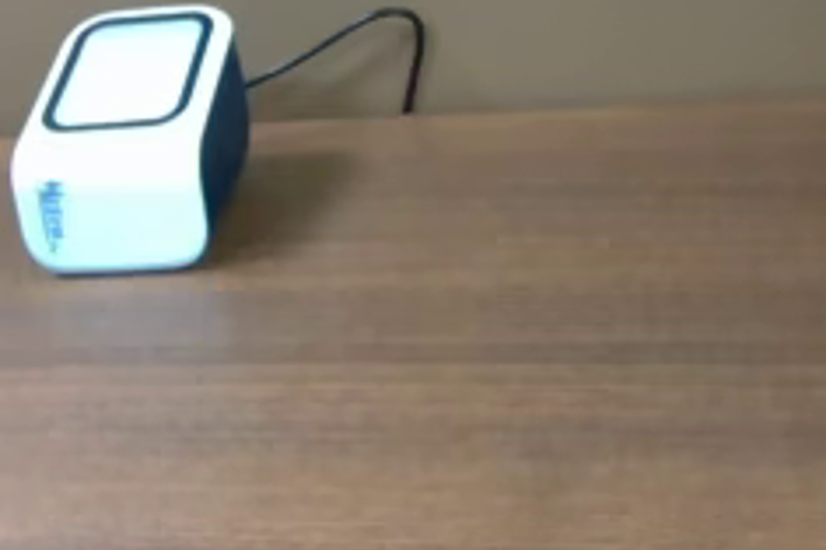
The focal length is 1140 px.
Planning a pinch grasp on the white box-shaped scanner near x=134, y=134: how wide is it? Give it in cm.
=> ~10.4 centimetres
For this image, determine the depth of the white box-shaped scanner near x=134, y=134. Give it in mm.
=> ~502 millimetres
